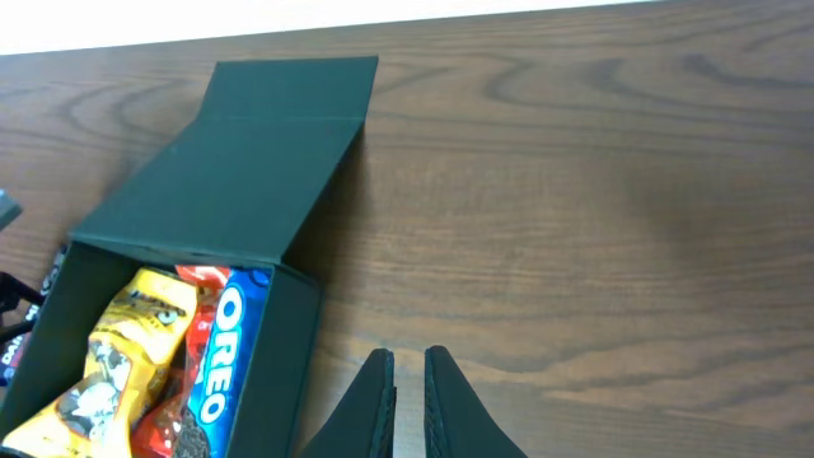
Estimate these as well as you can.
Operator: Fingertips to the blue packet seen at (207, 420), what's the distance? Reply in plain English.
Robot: It's 224 millimetres.
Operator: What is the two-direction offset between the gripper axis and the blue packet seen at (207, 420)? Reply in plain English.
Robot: Go 124 millimetres to the left and 148 millimetres down.
